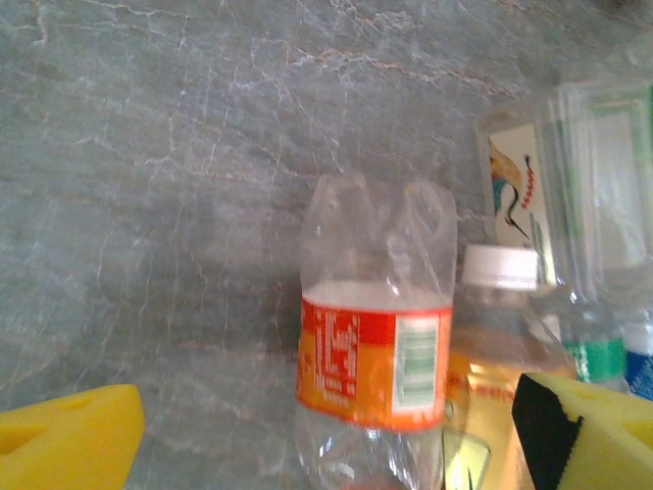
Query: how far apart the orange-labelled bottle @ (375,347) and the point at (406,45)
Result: 14.6 centimetres
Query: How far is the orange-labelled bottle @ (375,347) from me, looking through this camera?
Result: 13.2 centimetres
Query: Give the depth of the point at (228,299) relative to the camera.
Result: 17.1 centimetres
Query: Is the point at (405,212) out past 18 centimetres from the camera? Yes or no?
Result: no
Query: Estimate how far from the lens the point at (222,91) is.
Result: 16.6 centimetres
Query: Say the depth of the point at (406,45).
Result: 19.3 centimetres
